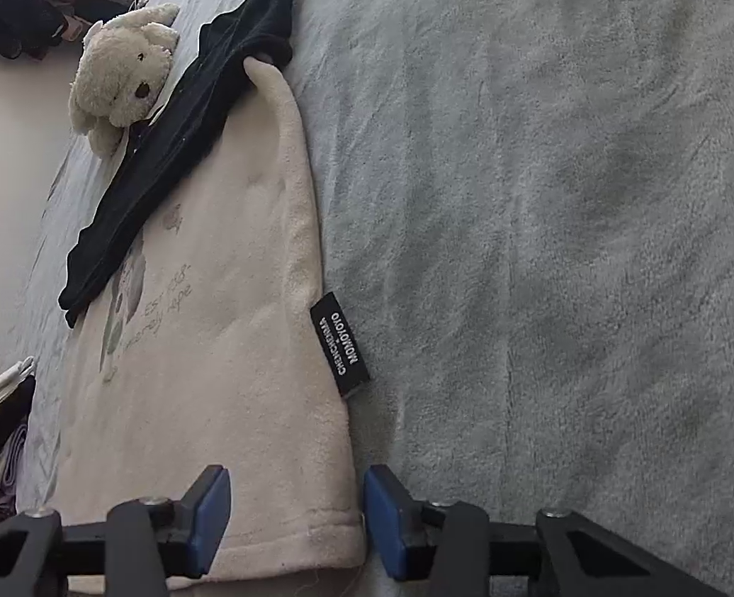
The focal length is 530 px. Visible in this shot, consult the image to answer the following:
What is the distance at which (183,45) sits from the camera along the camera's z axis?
1.942 ft

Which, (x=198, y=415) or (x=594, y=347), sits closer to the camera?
(x=594, y=347)

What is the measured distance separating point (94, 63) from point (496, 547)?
2.161ft

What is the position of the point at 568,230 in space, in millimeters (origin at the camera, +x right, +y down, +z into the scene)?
(52, -18, 128)

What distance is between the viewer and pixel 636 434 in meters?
0.100

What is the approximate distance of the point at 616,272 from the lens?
4.51 inches

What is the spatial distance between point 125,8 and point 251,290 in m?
2.807

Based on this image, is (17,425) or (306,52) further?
(17,425)

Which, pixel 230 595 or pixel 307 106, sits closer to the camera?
pixel 230 595

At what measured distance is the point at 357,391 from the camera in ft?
0.542

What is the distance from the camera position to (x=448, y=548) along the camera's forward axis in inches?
3.03

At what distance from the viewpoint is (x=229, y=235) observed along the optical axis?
27.2 centimetres

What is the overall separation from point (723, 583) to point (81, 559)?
0.120 m

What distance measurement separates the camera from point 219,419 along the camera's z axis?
217 mm

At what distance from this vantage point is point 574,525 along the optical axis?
3.18 inches

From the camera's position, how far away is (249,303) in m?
0.234

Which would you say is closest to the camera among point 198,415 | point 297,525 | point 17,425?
point 297,525

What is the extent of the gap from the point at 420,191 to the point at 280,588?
0.142m

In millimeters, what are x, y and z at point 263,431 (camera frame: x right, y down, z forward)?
(-38, 49, 190)

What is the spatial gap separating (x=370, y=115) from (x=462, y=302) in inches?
3.93

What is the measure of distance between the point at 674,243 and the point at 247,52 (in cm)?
26.2

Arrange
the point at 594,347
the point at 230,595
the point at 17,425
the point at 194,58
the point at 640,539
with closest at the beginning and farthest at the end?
the point at 640,539
the point at 594,347
the point at 230,595
the point at 194,58
the point at 17,425

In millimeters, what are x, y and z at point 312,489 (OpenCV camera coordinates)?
(-16, 59, 155)
